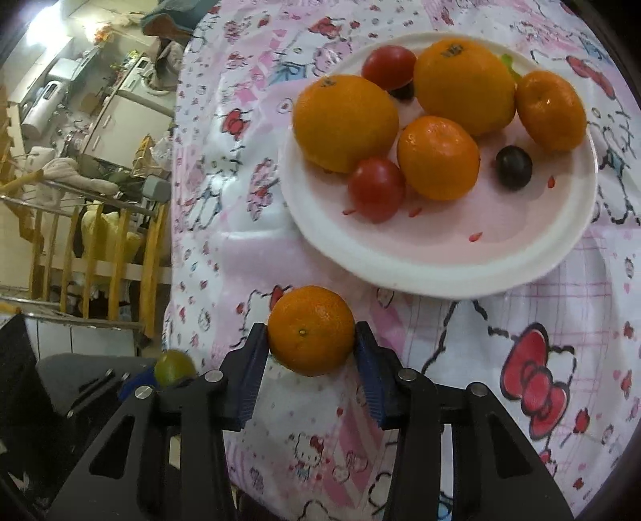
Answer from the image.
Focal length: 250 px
The span of the small orange at (310, 324) from edge to edge is 41 mm.
